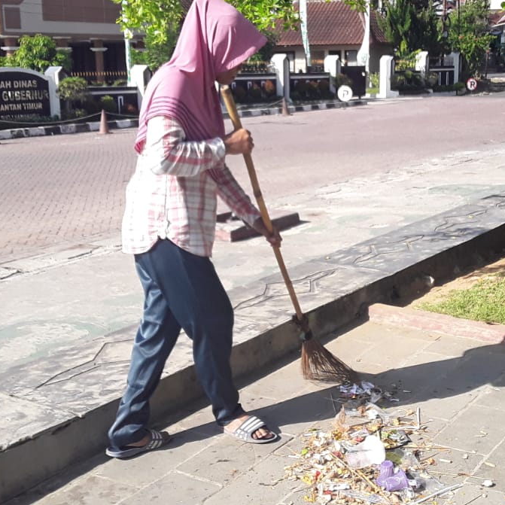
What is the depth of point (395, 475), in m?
3.438
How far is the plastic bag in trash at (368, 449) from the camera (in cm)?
364.1
